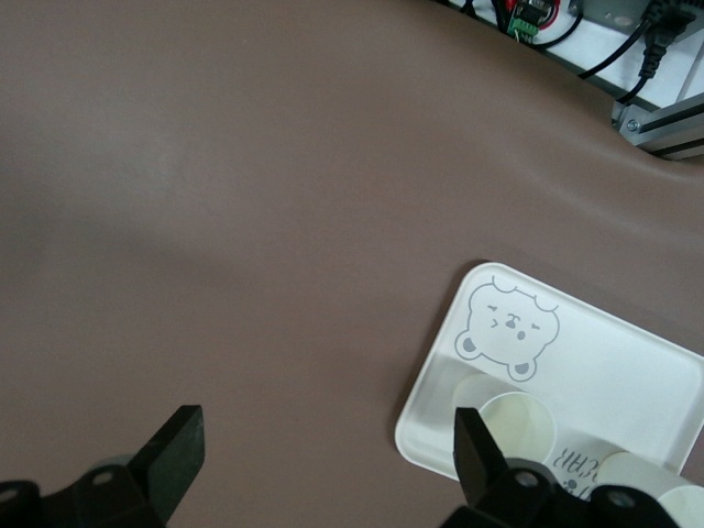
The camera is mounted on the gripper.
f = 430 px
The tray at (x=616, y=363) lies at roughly forty-five centimetres from the camera.
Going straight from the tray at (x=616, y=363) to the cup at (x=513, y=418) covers fourteen centimetres.
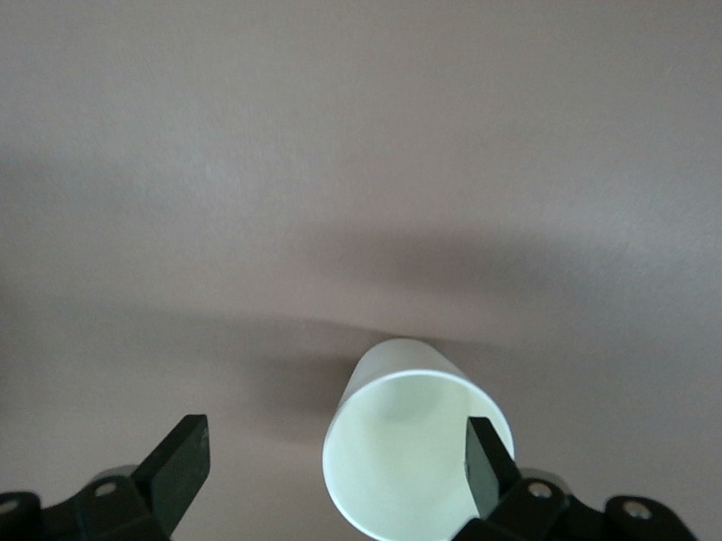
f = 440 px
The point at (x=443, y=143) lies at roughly twenty-four centimetres from the camera.
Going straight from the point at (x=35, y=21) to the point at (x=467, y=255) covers twenty-six centimetres.
